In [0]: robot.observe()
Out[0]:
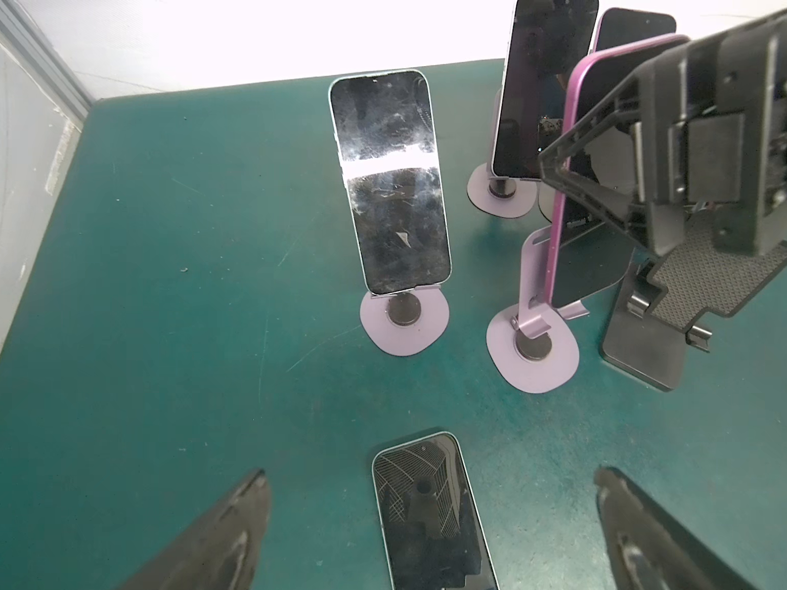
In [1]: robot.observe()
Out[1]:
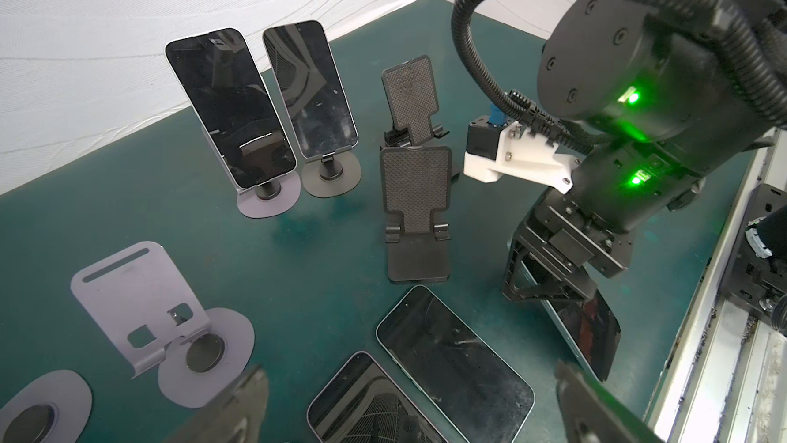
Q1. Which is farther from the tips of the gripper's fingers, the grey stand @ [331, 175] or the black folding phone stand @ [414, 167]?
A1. the grey stand

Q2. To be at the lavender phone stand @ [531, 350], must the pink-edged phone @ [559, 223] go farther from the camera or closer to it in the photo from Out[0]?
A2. farther

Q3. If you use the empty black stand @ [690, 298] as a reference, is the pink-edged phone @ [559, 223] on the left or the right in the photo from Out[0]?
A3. left

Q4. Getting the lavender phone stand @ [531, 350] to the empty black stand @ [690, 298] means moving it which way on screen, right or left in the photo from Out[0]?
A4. right

